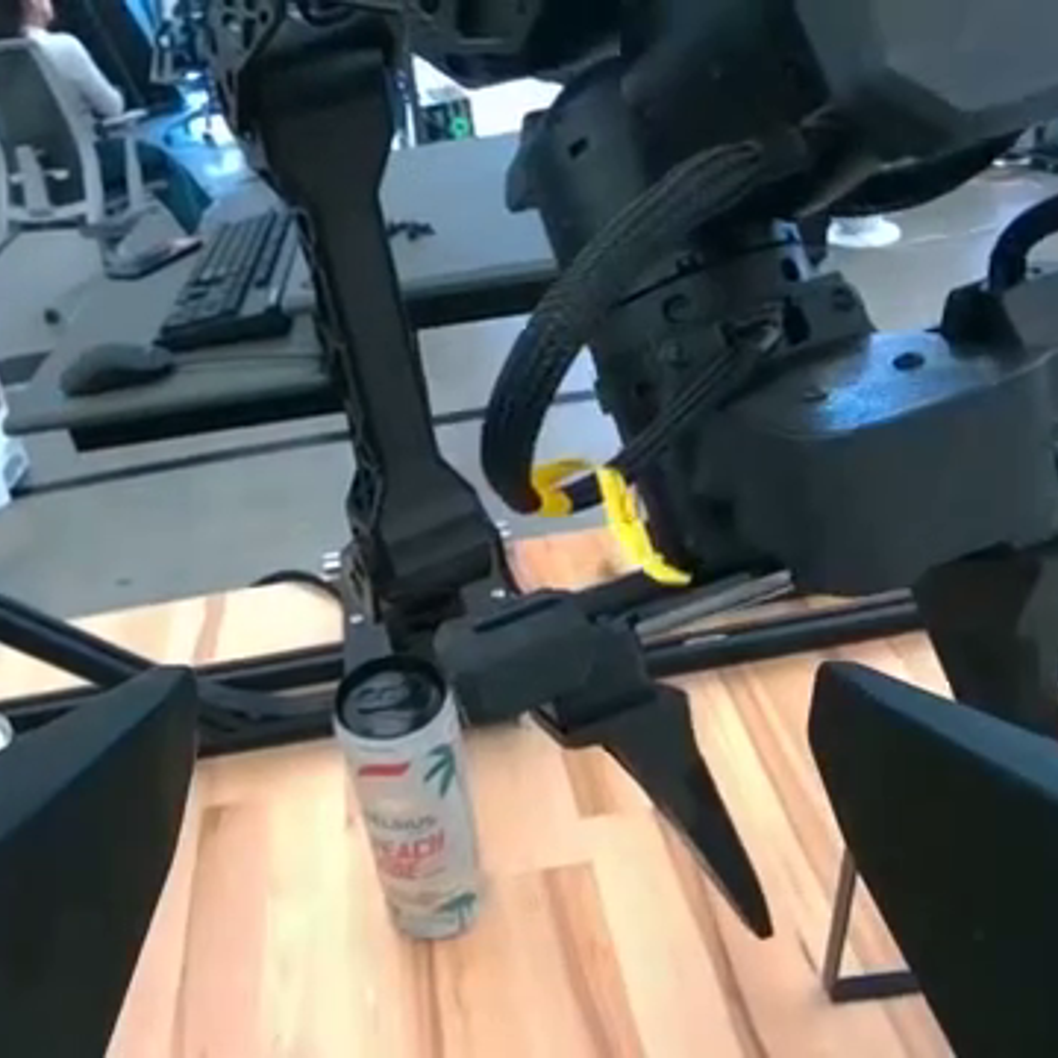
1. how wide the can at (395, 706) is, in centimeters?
5.3 cm.
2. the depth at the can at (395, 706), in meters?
0.434 m.
